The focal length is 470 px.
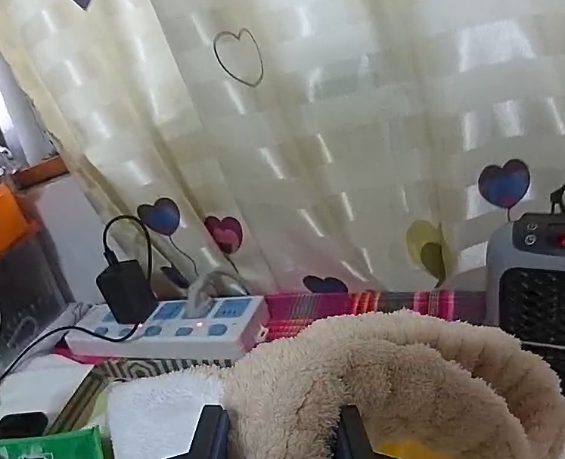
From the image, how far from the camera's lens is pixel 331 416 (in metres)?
0.105

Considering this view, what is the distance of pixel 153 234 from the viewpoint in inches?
19.51

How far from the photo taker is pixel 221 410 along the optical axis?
111mm

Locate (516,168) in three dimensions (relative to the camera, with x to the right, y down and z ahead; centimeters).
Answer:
(18.5, -5.5, 33.7)

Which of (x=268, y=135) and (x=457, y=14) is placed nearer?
(x=457, y=14)

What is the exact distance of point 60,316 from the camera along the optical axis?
2.129 ft

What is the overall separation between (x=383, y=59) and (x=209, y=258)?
28.6 cm

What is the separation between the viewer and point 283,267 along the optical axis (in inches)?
19.32

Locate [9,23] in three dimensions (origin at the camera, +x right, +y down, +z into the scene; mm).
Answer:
(-288, -235, 405)

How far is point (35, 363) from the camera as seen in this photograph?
48.8cm

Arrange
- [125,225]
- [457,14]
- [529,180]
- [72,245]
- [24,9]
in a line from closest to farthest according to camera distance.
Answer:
[457,14]
[529,180]
[24,9]
[125,225]
[72,245]

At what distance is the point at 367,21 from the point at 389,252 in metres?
0.220

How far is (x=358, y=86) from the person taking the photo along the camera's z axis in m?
0.383

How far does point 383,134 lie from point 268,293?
23.4 centimetres

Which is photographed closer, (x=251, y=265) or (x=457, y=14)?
(x=457, y=14)

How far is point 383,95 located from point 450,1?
0.107 meters

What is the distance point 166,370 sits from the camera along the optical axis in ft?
1.225

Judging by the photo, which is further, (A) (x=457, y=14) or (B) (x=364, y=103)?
(B) (x=364, y=103)

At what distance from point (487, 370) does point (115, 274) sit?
0.421 m

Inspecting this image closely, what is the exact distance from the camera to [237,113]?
38.7 centimetres

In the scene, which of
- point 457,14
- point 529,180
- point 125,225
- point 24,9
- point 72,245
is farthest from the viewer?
point 72,245

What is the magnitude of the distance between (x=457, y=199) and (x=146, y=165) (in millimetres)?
303

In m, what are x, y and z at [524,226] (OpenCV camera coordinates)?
(0.149, -0.006, 0.261)
